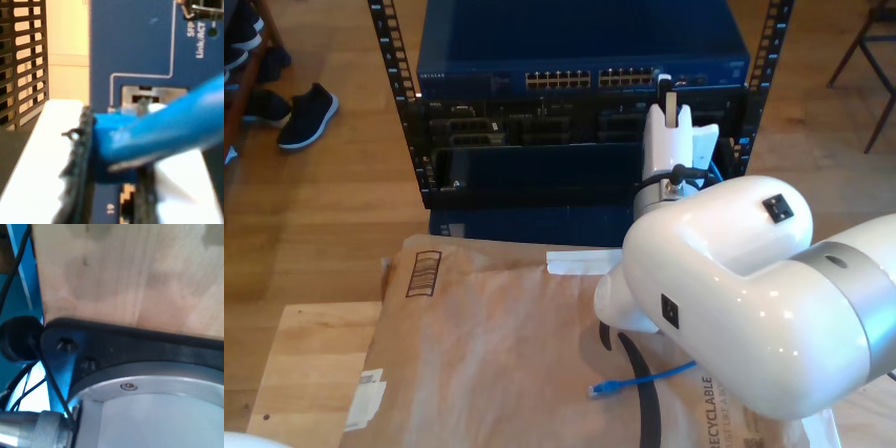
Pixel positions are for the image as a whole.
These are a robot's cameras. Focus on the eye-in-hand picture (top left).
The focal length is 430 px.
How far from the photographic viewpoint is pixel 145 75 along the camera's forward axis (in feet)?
0.37

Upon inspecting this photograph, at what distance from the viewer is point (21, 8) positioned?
44.8 centimetres

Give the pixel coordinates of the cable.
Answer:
(214, 113)

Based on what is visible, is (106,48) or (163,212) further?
(106,48)

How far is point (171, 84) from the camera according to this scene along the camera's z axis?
0.371ft

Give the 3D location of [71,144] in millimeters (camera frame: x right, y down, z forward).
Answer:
(-8, 7, 89)

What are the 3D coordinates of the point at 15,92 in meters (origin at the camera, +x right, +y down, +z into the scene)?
(-0.097, -0.019, 0.442)

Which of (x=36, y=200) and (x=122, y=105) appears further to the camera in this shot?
(x=122, y=105)

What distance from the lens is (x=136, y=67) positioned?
0.374ft

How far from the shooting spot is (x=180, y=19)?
0.355 ft

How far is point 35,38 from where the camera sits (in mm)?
491

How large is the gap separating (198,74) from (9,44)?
0.34 m

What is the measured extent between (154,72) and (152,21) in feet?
0.04

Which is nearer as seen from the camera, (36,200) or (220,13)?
(36,200)

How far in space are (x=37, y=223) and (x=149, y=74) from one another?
0.06 meters

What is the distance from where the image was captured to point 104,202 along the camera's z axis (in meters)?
0.13

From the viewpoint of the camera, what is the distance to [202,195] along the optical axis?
0.07m
